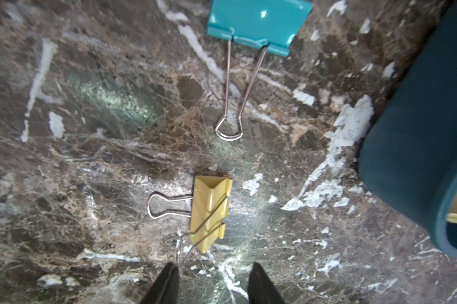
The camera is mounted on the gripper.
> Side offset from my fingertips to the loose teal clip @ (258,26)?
Right 2.5 centimeters.
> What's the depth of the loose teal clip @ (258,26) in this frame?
10.1 centimeters.
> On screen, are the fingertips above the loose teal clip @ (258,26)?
No.
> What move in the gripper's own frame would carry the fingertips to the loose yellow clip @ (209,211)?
Left 0.2 centimeters, then up 0.7 centimeters, then forward 3.7 centimeters.
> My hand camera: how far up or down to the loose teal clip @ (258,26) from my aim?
Up 10.6 centimeters.
